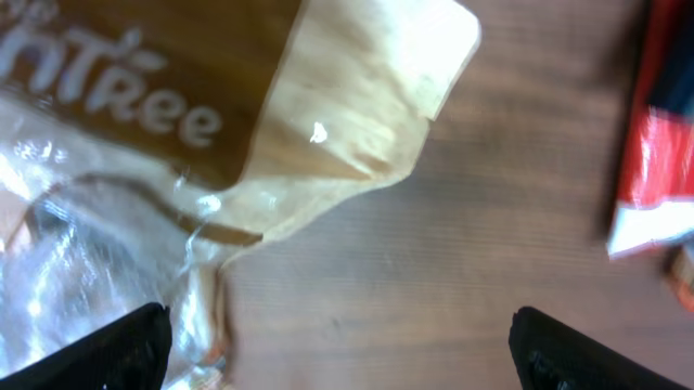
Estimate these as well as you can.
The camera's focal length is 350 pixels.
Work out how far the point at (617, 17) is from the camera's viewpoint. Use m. 0.092 m.
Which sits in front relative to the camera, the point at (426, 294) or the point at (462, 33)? The point at (462, 33).
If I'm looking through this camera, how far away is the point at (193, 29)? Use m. 0.086 m.
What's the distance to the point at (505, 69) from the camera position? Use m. 0.099 m.
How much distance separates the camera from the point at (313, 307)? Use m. 0.167 m.
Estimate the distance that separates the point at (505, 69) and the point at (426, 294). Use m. 0.108 m.
